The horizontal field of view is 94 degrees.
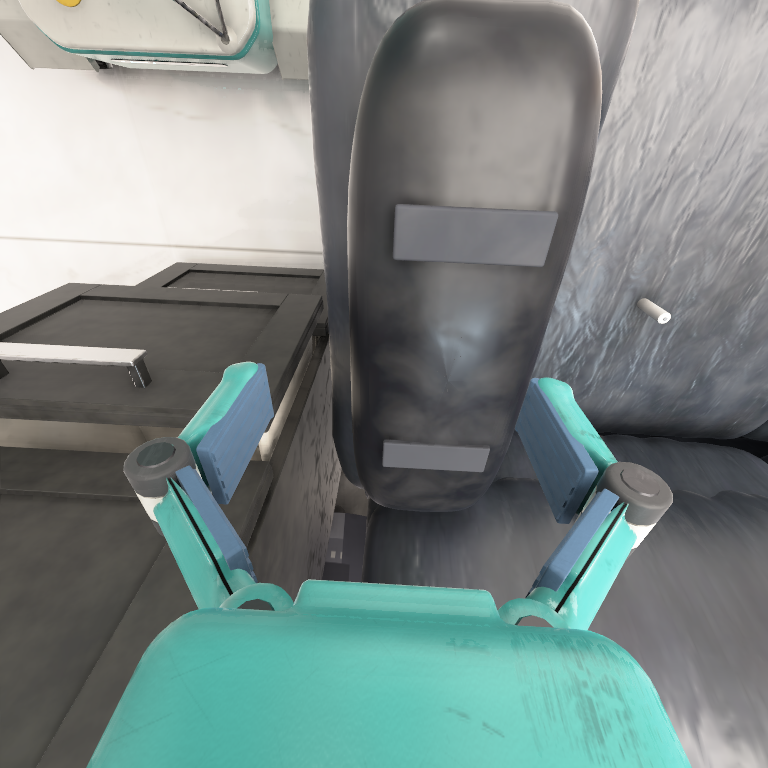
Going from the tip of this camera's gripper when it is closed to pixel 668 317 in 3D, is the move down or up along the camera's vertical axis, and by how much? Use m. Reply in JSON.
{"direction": "up", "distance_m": 0.084}

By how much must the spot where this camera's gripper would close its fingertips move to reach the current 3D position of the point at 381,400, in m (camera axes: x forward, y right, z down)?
(0.146, -0.006, 0.009)

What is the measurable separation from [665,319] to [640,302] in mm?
45

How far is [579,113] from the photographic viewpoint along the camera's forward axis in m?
0.182

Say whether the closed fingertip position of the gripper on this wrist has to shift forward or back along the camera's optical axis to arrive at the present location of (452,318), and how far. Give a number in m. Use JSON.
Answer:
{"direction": "forward", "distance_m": 0.096}

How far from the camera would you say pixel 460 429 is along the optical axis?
28.8 cm

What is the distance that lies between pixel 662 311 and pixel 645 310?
0.077ft

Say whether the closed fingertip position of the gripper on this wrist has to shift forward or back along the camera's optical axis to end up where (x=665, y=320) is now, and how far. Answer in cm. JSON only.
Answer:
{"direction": "forward", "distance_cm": 28.6}

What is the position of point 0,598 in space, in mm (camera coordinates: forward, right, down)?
(228, -246, 138)

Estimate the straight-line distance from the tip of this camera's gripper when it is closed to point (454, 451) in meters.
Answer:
0.180

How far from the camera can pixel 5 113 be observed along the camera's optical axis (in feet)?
2.240

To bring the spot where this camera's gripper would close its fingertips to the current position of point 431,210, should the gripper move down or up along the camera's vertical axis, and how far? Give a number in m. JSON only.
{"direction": "up", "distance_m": 0.100}

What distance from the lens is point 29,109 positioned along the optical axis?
67.8cm

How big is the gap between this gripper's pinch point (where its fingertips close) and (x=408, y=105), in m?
0.155

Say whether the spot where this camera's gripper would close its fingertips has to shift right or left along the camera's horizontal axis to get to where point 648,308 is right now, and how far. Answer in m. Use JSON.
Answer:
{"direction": "right", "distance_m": 0.325}

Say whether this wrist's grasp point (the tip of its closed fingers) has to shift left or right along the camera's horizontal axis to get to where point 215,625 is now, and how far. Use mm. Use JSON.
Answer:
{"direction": "left", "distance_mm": 28}

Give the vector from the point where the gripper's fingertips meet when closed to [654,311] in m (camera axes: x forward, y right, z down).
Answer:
(0.295, 0.325, -0.093)

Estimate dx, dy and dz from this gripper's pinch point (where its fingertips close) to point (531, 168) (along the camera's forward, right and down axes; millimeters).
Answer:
(54, 75, -120)

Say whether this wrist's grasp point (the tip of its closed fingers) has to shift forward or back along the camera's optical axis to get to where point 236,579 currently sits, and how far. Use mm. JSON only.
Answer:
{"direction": "back", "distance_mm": 63}
